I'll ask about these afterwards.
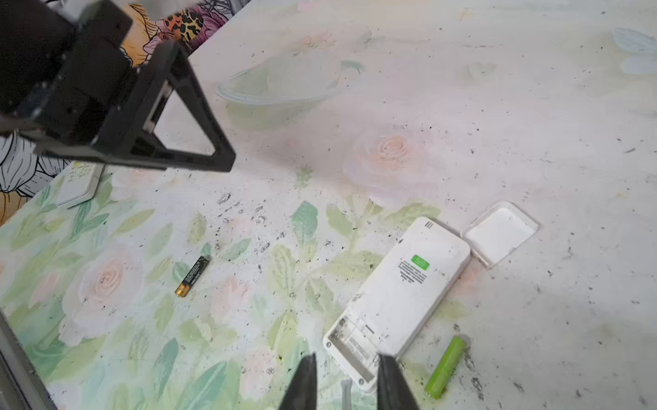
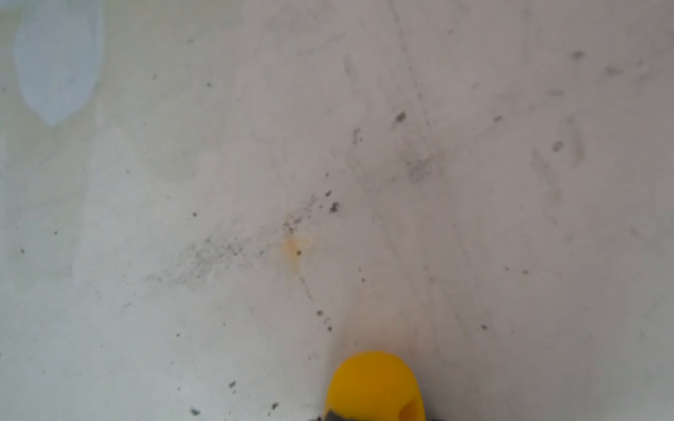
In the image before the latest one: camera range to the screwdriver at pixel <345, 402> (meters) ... 0.07
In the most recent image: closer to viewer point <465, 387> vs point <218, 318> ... point <465, 387>
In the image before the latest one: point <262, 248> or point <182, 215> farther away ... point <182, 215>
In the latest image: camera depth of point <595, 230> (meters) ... 0.08
